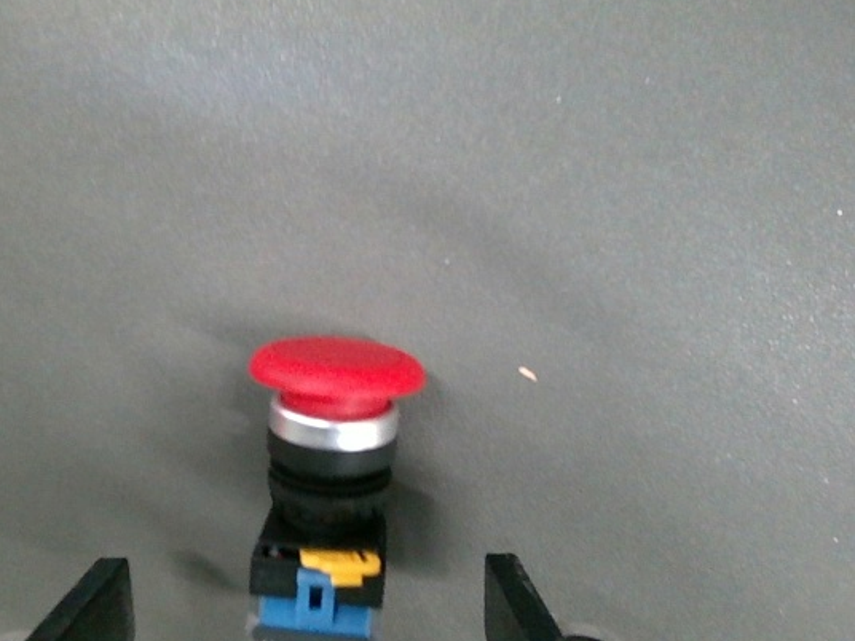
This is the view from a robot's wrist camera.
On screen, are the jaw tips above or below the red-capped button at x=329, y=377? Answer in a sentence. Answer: In the image, the jaw tips are below the red-capped button at x=329, y=377.
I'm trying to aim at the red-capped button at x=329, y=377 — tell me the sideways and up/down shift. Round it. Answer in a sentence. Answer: Depth aside, aligning with the red-capped button at x=329, y=377 needs a move of 1 cm to the right and 6 cm up.
